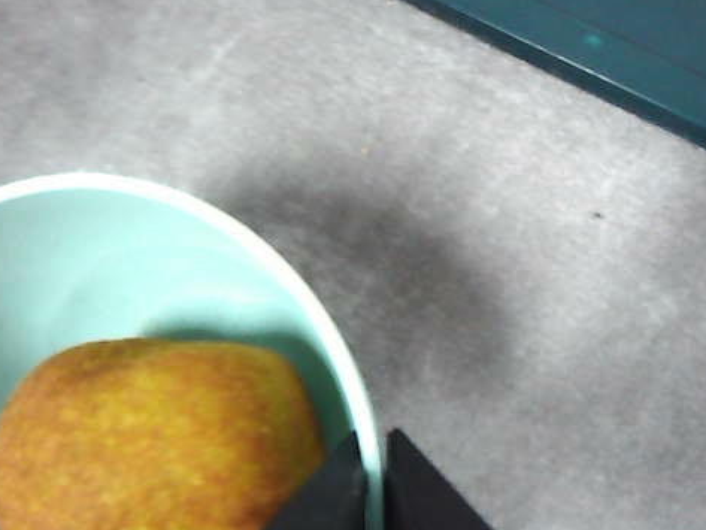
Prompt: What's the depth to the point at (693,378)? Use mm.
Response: 146 millimeters

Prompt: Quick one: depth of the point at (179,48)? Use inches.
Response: 7.7 inches

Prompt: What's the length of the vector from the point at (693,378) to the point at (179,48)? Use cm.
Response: 15.9 centimeters

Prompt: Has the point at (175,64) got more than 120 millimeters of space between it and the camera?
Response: Yes

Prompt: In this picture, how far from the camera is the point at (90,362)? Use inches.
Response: 5.4 inches

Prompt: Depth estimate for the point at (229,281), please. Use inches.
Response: 6.0 inches

